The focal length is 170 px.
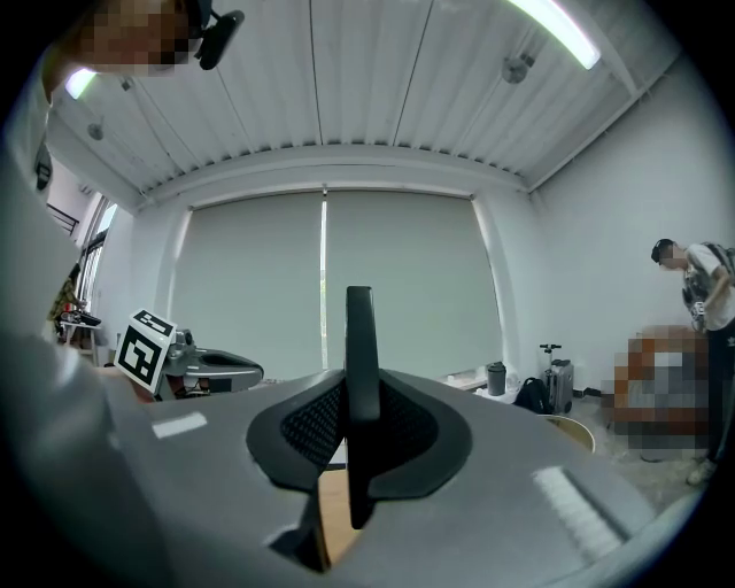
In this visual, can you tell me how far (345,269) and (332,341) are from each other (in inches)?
24.49

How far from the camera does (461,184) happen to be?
1670mm

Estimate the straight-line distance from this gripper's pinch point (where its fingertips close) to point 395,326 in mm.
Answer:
1379

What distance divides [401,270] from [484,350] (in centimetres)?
114.8

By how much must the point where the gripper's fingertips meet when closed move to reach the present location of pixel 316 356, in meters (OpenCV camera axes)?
(-0.412, 0.511, 1.218)

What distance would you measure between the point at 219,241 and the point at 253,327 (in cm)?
97.7

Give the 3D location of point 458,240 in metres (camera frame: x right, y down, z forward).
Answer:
(0.960, -0.494, 1.680)

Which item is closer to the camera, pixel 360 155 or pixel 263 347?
pixel 263 347

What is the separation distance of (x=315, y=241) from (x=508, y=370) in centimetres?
228.9

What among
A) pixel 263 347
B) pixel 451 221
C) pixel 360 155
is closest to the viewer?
pixel 263 347

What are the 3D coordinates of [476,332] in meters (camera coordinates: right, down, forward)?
(1.047, 0.439, 1.495)

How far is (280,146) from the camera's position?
1.36 metres

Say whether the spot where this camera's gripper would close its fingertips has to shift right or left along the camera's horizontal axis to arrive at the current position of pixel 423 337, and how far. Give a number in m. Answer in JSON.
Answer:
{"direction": "right", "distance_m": 0.487}

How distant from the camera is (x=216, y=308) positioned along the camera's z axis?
130.1 centimetres

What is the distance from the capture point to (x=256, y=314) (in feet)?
4.39

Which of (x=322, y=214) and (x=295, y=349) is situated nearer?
(x=295, y=349)

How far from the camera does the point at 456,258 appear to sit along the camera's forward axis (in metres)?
1.63

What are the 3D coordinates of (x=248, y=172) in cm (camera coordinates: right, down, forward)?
(-122.7, -117.9, 138.3)

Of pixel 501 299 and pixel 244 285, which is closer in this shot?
pixel 244 285

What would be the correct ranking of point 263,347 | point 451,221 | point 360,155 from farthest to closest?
1. point 451,221
2. point 360,155
3. point 263,347

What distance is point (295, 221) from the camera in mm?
1542

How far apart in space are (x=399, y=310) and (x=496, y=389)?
123.5cm

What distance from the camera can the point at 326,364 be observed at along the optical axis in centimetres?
132.2

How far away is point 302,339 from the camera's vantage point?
1.34 metres

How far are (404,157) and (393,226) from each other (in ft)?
2.40

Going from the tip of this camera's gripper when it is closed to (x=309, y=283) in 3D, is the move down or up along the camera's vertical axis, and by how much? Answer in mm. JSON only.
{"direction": "up", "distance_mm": 89}

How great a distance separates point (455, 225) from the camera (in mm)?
1714
